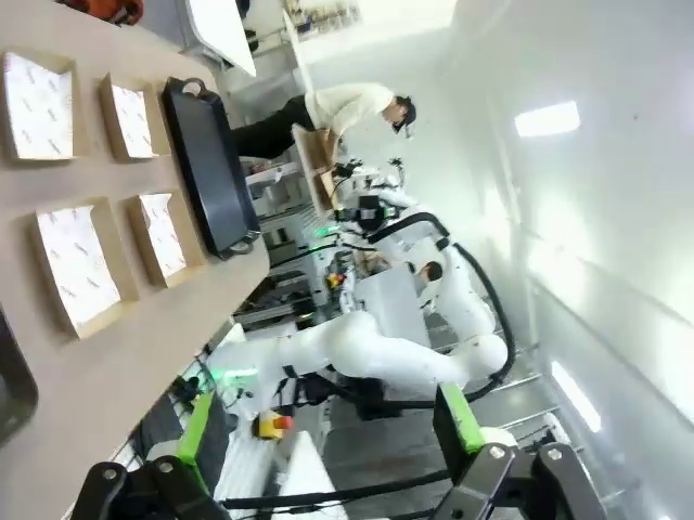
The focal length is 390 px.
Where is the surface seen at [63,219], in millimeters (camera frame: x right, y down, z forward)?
(-322, -57, 378)

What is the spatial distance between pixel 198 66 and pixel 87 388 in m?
0.852

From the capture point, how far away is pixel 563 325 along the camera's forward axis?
3170 millimetres

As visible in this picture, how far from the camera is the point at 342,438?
3.777m

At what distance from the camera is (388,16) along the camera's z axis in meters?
3.770

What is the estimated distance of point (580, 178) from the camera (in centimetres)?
253.0

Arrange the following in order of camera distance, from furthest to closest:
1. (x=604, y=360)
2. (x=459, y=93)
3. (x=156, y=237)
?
(x=459, y=93) → (x=604, y=360) → (x=156, y=237)

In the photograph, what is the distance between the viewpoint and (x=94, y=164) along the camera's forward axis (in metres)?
0.460

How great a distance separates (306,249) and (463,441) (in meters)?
2.303

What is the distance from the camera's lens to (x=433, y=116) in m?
4.366

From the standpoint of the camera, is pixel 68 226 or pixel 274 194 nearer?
pixel 68 226

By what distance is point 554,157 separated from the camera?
281.8cm

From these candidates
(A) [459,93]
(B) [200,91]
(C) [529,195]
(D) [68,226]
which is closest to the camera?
(D) [68,226]

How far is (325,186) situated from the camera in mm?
2334

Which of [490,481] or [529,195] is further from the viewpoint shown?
[529,195]

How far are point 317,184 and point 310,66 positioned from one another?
2.325 m

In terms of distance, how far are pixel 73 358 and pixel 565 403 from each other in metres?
3.996

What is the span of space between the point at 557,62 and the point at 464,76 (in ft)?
5.917

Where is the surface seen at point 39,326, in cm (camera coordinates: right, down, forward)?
(-30.6, 6.0, 31.5)

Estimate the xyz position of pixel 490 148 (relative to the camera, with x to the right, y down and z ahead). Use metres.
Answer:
(1.633, -1.291, 3.927)

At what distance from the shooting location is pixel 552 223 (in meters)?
3.073

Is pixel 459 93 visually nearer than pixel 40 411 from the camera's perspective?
No

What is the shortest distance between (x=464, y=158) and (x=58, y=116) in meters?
4.606
